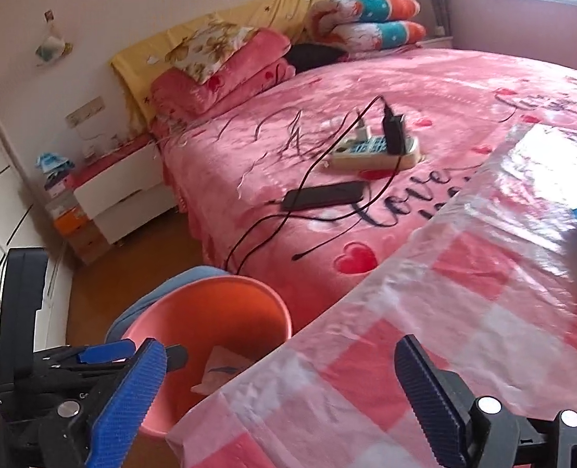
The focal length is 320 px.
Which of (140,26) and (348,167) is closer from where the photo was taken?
(348,167)

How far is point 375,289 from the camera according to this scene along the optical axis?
0.727 feet

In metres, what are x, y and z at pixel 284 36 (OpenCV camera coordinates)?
(-0.020, -1.048, 1.469)

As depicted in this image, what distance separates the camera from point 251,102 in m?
1.421

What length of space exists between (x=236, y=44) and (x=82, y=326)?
1.522m

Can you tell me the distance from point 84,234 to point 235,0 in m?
1.756

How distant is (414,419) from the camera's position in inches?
5.47

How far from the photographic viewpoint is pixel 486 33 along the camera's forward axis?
1.920m

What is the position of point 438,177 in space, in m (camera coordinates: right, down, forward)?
(0.248, -0.097, 0.487)

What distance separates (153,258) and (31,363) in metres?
1.477

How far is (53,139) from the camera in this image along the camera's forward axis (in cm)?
153.6

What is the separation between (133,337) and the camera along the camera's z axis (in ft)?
1.141

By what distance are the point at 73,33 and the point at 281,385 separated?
215.8 cm

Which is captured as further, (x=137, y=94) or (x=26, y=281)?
(x=137, y=94)

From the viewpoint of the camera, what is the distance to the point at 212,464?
0.476 feet

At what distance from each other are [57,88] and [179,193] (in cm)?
118.9

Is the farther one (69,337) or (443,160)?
(69,337)

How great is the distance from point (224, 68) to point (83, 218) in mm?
1099

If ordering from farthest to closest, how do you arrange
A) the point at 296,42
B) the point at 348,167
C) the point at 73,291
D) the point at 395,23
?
the point at 296,42 → the point at 395,23 → the point at 73,291 → the point at 348,167

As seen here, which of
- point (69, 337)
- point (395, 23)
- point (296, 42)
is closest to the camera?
point (69, 337)

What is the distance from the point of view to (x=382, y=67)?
4.386 ft

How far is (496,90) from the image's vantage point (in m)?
0.759

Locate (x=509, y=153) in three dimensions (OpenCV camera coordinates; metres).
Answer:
(0.268, -0.103, 0.315)
